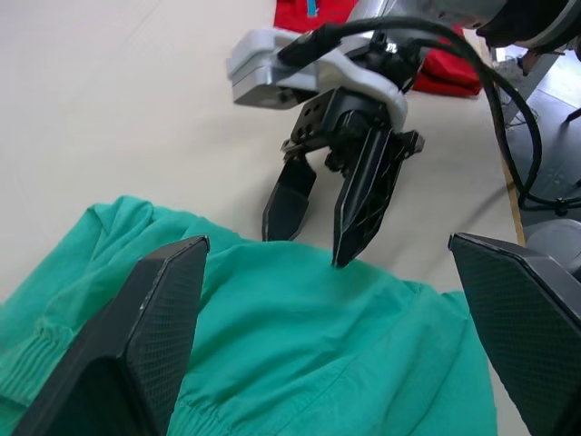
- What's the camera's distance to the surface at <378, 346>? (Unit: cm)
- About 19.2 cm.
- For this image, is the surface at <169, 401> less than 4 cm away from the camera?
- no
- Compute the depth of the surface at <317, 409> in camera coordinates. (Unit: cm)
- About 17.3 cm.
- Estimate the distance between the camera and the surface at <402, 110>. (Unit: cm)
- Roughly 21.2 cm.
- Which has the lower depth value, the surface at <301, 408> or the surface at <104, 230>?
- Pretty sure it's the surface at <301, 408>.
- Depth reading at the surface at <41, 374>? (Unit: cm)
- Maybe 17.3 cm.
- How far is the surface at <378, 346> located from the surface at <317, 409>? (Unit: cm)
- That's roughly 4.6 cm.
